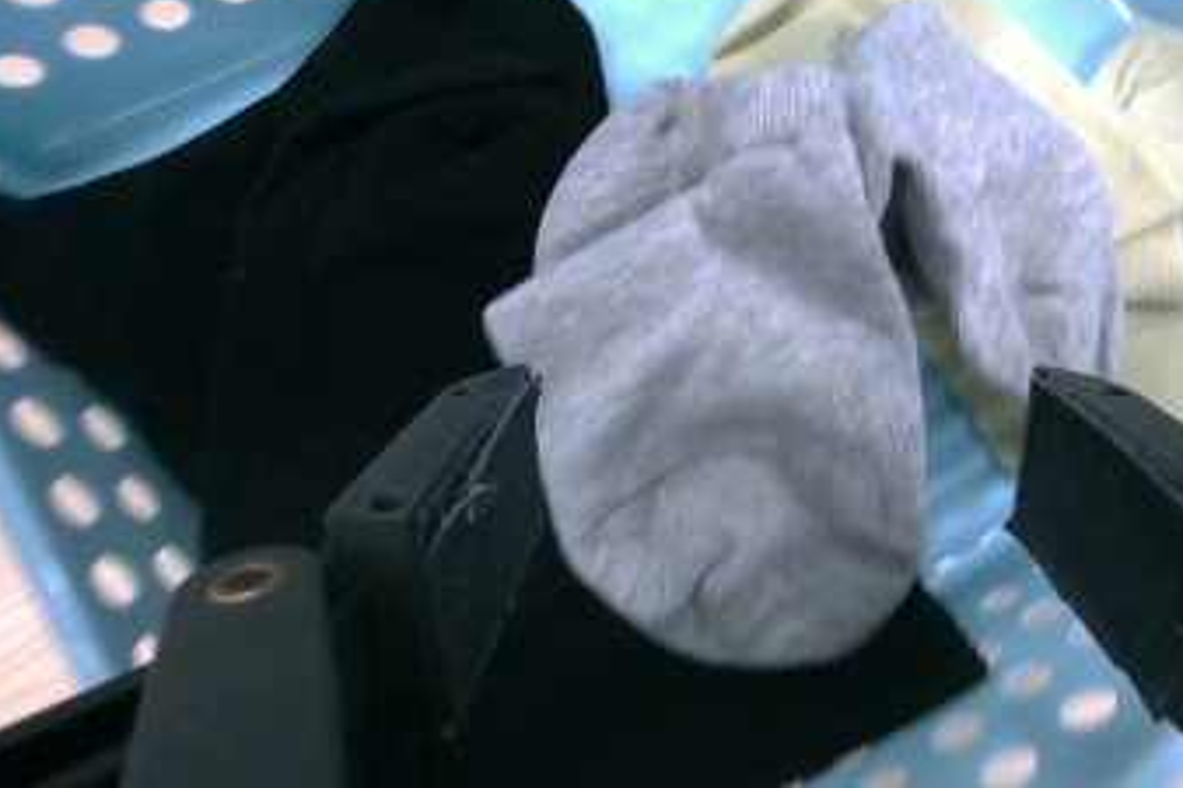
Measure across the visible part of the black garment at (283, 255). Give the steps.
Actual span ≈ 12.6 cm
Edges: (116, 398), (572, 10)
Span in pixels = √((572 - 116)² + (398 - 10)²) = 599 px
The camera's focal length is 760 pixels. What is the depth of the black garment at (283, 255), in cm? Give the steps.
Distance = focal length × actual span / span in pixels = 760 × 12.6 / 599 = 16.0 cm
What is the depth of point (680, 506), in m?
0.15
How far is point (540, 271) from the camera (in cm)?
15.7
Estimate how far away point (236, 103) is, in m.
0.17
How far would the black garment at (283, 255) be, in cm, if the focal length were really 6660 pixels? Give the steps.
Distance = focal length × actual span / span in pixels = 6660 × 12.6 / 599 = 140.1 cm
